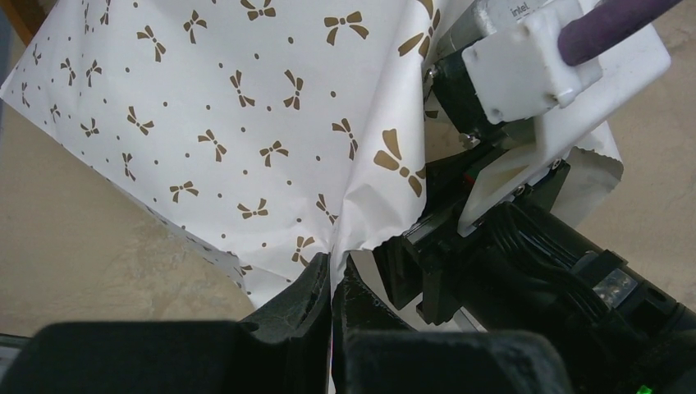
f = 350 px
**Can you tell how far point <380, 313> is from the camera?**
Point <380, 313> sits 8.2 cm from the camera.

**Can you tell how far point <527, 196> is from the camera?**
Point <527, 196> sits 15.7 cm from the camera.

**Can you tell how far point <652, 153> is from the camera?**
Point <652, 153> sits 32.4 cm from the camera.

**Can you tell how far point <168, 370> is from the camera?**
Point <168, 370> sits 3.0 cm from the camera.

